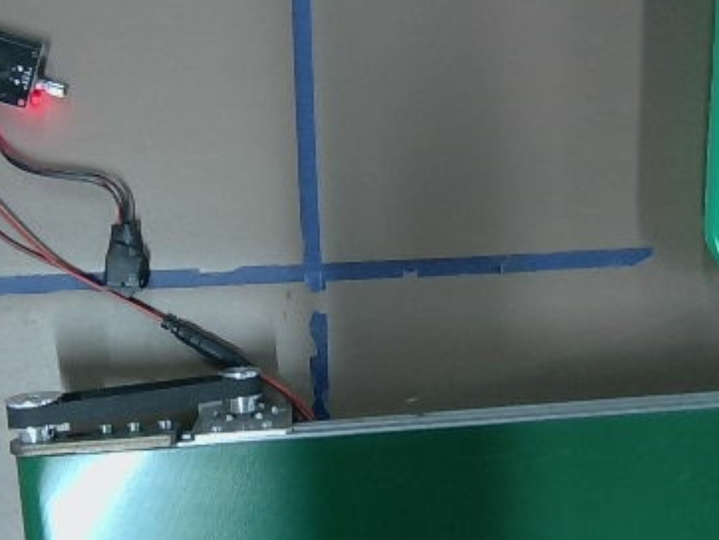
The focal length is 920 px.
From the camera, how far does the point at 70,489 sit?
0.425 meters

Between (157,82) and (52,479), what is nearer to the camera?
(52,479)

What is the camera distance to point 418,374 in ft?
1.688

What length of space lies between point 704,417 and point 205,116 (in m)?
0.294

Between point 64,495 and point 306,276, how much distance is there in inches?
6.77

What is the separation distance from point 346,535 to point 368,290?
0.136 meters

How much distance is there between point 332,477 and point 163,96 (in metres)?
0.221

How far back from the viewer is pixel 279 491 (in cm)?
43.4

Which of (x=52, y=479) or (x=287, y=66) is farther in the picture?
(x=287, y=66)

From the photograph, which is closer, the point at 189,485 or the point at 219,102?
the point at 189,485

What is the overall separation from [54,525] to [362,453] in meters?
0.151

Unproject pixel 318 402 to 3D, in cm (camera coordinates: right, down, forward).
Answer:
(-2.3, 7.4, 51.0)

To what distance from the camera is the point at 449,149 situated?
0.508 metres

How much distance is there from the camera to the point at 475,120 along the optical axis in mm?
508

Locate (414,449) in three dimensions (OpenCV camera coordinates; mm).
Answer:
(26, 86, 438)

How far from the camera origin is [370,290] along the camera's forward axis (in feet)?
1.671

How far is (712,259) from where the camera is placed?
525 millimetres

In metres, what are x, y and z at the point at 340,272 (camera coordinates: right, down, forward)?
(-0.011, 0.002, 0.507)

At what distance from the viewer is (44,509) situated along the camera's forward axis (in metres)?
0.424

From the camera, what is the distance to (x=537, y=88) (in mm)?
510

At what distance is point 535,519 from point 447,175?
0.611ft
